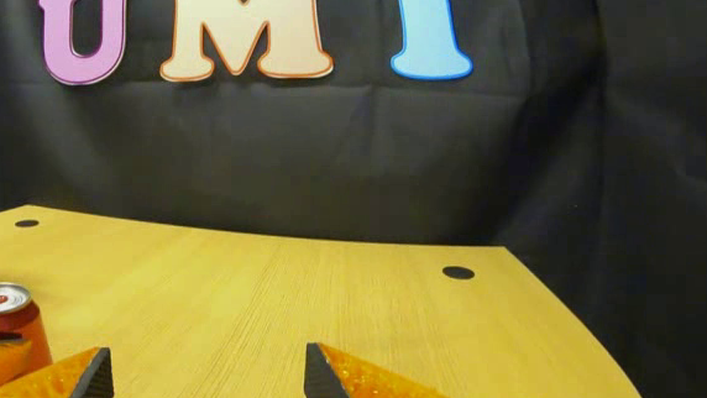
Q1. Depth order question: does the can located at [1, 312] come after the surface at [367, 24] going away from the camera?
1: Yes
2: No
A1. 2

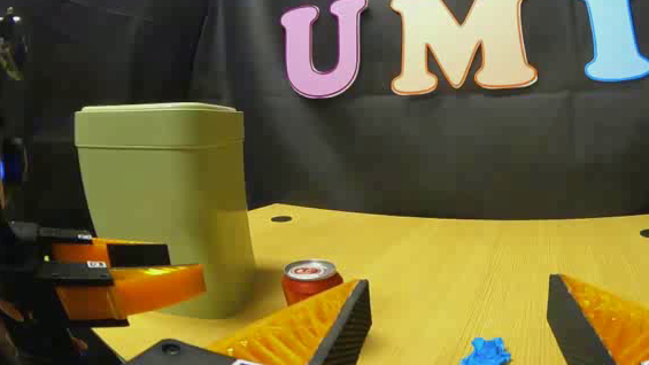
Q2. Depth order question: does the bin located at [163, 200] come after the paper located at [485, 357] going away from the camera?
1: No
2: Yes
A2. 2

